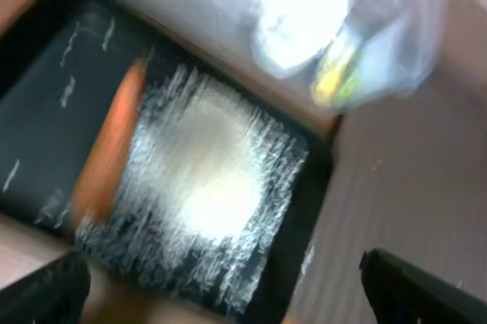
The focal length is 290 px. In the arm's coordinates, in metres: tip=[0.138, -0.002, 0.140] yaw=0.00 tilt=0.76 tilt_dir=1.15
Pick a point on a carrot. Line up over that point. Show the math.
Carrot: pixel (108, 148)
Going straight down, the gripper lands at: (153, 244)
Error right in the picture ≈ -0.039 m
Error up in the picture ≈ 0.069 m
Picture right, in the arm's axes = (cos(yaw), sin(yaw)) = (cos(0.00), sin(0.00)) = (1.000, 0.000)
Picture up, in the arm's axes = (-sin(yaw), cos(yaw)) = (0.000, 1.000)
Move = error right × picture right + error up × picture up = -0.039 × (1.000, 0.000) + 0.069 × (0.000, 1.000) = (-0.039, 0.069) m
Goal = tip + move = (0.138, -0.002) + (-0.039, 0.069) = (0.099, 0.067) m
Distance to move = √((-0.039)² + 0.069²) = 0.079 m
Lined up before the move (within 0.02 m)? 0.079 ≥ 0.02, so no
